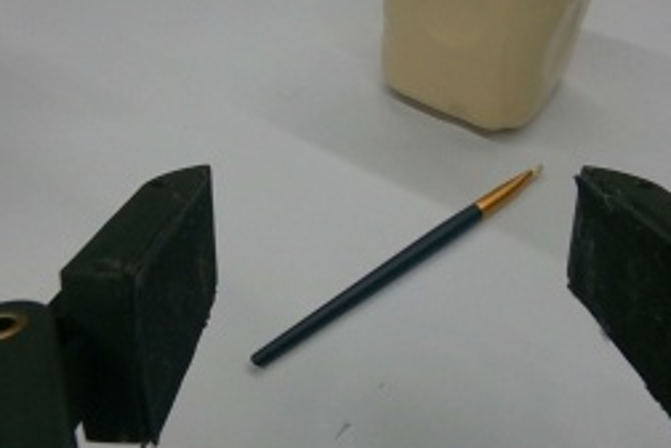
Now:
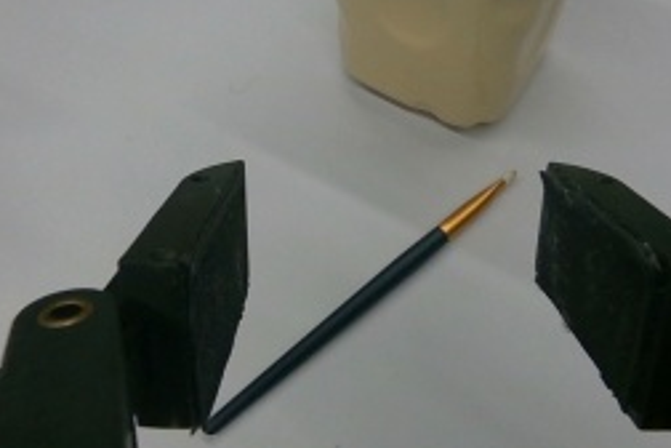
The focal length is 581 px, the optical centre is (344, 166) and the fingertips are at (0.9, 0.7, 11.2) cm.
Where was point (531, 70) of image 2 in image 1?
[551, 87]
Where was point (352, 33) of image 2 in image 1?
[397, 41]
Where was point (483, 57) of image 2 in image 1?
[514, 51]
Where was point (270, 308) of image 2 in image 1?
[309, 266]
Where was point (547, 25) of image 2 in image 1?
[567, 40]
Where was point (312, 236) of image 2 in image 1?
[352, 210]
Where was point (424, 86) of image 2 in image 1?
[458, 87]
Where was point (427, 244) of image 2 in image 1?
[462, 218]
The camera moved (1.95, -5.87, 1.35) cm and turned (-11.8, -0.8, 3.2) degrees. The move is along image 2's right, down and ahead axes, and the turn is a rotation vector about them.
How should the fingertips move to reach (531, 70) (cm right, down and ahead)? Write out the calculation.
Same point in image 1: (551, 87)
Lens distortion: small
With the camera's turn undone = (551, 87) rotated by (11.8, 0.8, -3.2) degrees = (563, -54)
Disparity in y = -54 - 70 = -124 px
Pixels from centre = -54 - 166 = -220 px
Depth = (focal length * move down - pixels from centre * move ahead) / disparity = (581 * (-5.87) - (-220) * 1.35) / (-124) = (-3410.47 - (-297)) / (-124) = -3113.47 / (-124) = 25.1 cm
Right of the camera = (x - centre x) * depth / focal length = (531 - 344) * 25.1 / 581 = 8.1 cm
Down from the camera = (y - centre y) * depth / focal length = (70 - 166) * 25.1 / 581 = -4.1 cm
From the fingertips = (right, down, depth) - fingertips = (8.1, -4.1, 25.1) - (0.9, 0.7, 11.2) = (7.2, -4.8, 13.9) cm
Would closing now pinch that exact spot? no
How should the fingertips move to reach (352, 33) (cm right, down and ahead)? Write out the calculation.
Same point in image 1: (397, 41)
Lens distortion: small
With the camera's turn undone = (397, 41) rotated by (11.8, 0.8, -3.2) degrees = (398, -95)
Disparity in y = -95 - 33 = -128 px
Pixels from centre = -95 - 166 = -261 px
Depth = (focal length * move down - pixels from centre * move ahead) / disparity = (581 * (-5.87) - (-261) * 1.35) / (-128) = (-3410.47 - (-352.35)) / (-128) = -3058.12 / (-128) = 23.9 cm
Right of the camera = (x - centre x) * depth / focal length = (352 - 344) * 23.9 / 581 = 0.3 cm
Down from the camera = (y - centre y) * depth / focal length = (33 - 166) * 23.9 / 581 = -5.5 cm
From the fingertips = (right, down, depth) - fingertips = (0.3, -5.5, 23.9) - (0.9, 0.7, 11.2) = (-0.6, -6.2, 12.7) cm
Would closing now pinch that exact spot? no
